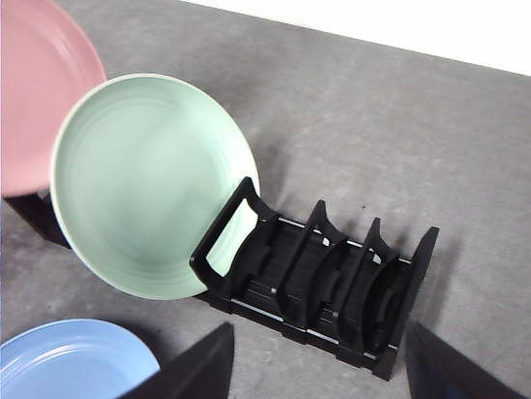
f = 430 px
Looking at this photo, what's the depth of the green plate at (146, 185)?
A. 858 millimeters
B. 404 millimeters
B.

What about the rack at (319, 281), within 190 millimeters of the jaw tips?
A. Yes
B. No
B.

What's the lateral misalignment of the blue plate at (58, 379) relative to the jaws?
A. left 232 millimeters
B. right 232 millimeters
A.

What is the Euclidean distance from the gripper fingertips to the pink plate at (39, 87)?
A. 727 millimeters
B. 423 millimeters
C. 1251 millimeters
B.

How far sideways must you move the gripper to be aligned with the green plate at (146, 185)?
A. left 158 millimeters
B. right 158 millimeters
A.

